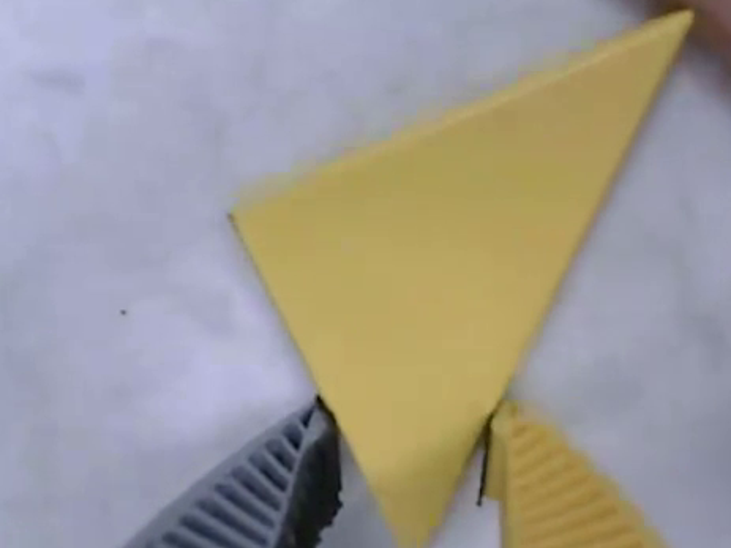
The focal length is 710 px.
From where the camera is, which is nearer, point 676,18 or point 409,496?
point 676,18

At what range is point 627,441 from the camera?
0.118m

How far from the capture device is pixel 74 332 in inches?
4.75

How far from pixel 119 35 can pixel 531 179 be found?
6.2cm

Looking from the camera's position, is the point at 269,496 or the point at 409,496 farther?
the point at 409,496

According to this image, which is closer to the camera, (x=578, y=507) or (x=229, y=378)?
(x=578, y=507)

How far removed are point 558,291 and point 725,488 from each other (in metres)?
0.047

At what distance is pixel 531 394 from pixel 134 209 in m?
0.070

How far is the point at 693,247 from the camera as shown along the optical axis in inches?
4.20

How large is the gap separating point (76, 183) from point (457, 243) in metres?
0.059

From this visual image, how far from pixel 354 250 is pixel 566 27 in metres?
0.043

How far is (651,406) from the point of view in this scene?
4.55 inches

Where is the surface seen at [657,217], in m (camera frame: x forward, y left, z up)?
(0.106, -0.044, 0.008)

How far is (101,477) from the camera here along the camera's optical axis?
13.0 cm

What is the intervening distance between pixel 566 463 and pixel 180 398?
0.212ft

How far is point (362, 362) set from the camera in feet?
0.368

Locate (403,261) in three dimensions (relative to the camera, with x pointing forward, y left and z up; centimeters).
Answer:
(10.7, -0.6, 0.2)

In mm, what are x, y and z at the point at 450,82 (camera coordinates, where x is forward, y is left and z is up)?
(102, -12, 27)

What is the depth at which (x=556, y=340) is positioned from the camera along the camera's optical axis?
0.113 m

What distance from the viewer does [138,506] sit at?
13.1 cm

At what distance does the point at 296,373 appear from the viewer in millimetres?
119
